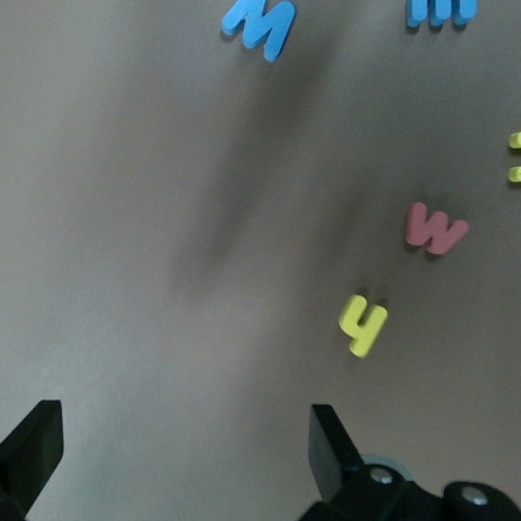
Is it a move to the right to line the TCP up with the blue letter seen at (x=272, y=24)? yes
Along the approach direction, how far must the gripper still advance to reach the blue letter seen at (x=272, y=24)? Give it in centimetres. 9.8
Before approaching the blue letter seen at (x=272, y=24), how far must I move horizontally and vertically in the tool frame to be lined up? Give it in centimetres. right: 4.5 and up: 19.5
